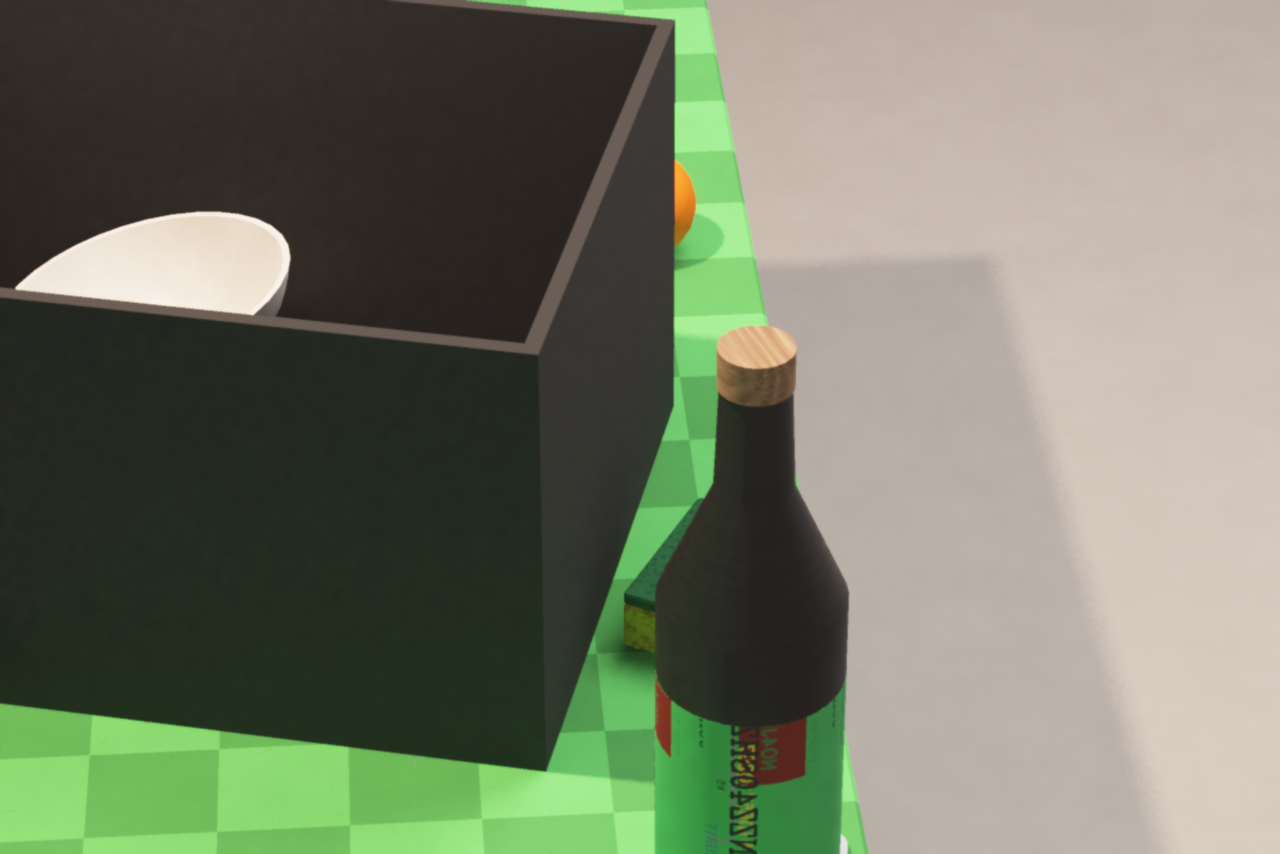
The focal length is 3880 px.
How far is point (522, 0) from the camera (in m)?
2.331
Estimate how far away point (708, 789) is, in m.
1.527
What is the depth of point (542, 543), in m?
1.652
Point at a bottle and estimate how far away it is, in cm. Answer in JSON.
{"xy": [751, 637], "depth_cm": 148.4}
